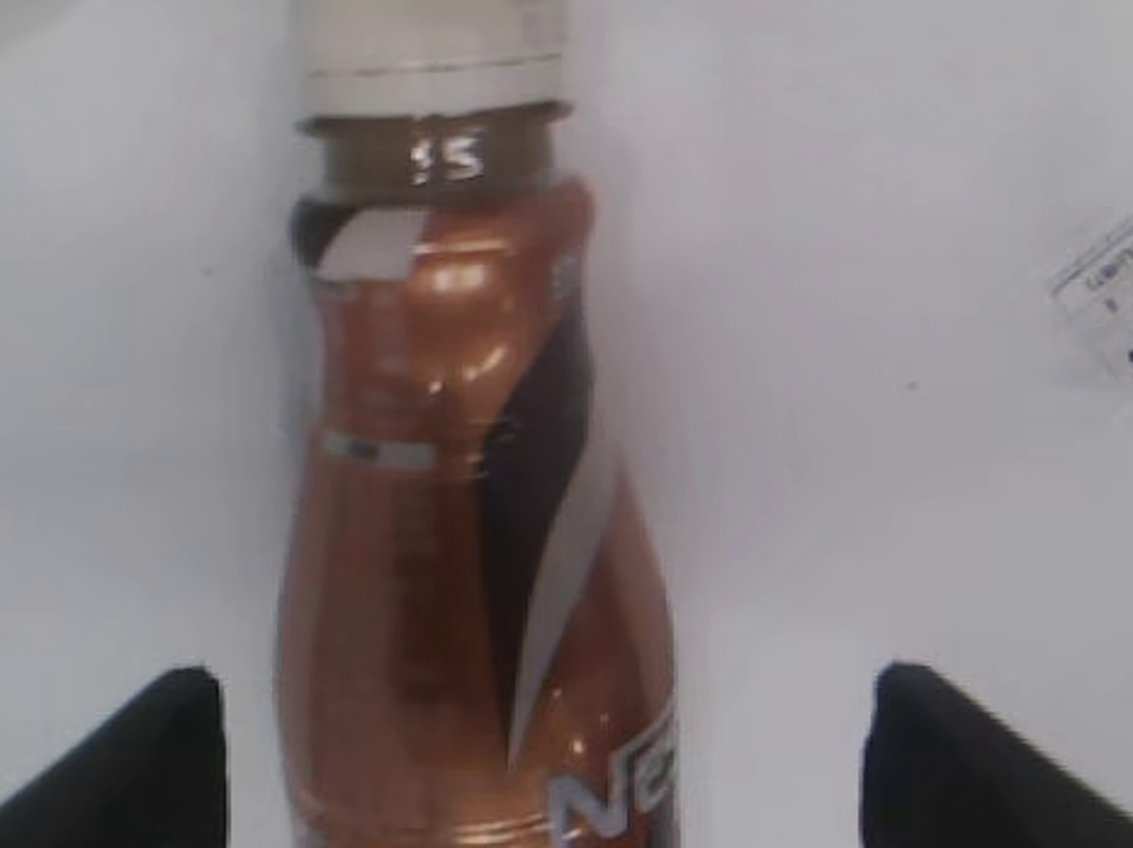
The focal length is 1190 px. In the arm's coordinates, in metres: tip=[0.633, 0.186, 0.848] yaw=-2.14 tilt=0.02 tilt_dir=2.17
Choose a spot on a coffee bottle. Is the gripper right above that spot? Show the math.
Coffee bottle: pixel (475, 696)
Going straight down, the gripper lands at: (545, 627)
Error right in the image ≈ -0.009 m
Error up in the image ≈ -0.008 m
Image right, in the arm's axes = (cos(yaw), sin(yaw)) = (cos(-2.14), sin(-2.14)) = (-0.539, -0.842)
Image up, in the arm's axes = (-sin(yaw), cos(yaw)) = (0.842, -0.539)
Move = error right × image right + error up × image up = -0.009 × (-0.539, -0.842) + (-0.008) × (0.842, -0.539) = (-0.002, 0.012) m
Goal = tip + move = (0.633, 0.186) + (-0.002, 0.012) = (0.631, 0.198) m
Distance to move = √((-0.002)² + 0.012²) = 0.012 m
Lined up (within 0.02 m)? 0.012 < 0.02, so yes
